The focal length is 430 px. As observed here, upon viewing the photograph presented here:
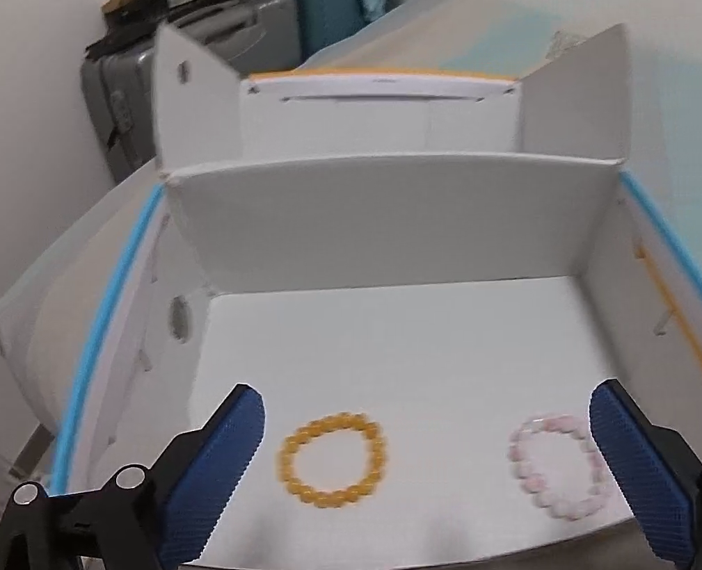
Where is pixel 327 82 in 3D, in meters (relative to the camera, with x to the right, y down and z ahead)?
(-0.035, -0.238, 0.467)

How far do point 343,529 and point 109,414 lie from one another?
0.148 m

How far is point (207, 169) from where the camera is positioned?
274 millimetres

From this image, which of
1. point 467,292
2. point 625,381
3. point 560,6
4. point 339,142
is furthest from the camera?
point 560,6

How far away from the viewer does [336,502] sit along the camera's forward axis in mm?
239

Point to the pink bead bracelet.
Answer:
[558, 463]

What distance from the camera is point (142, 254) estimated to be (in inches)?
9.44

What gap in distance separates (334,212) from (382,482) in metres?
0.184

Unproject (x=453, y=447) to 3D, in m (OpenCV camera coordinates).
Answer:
(0.064, 0.106, 0.258)

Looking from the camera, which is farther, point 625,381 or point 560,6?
point 560,6

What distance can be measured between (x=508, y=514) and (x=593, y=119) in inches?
12.45

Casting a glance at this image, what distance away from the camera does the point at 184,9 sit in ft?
2.242

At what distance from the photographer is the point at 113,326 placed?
0.663 ft

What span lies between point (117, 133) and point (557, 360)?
0.821m

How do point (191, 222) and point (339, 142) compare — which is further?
point (339, 142)

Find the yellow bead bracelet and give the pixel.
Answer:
(332, 460)

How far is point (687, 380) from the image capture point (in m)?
0.196

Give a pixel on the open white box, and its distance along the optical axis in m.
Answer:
[400,208], 0.297 m

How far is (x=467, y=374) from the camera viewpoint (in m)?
0.293

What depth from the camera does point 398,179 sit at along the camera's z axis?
0.922 feet
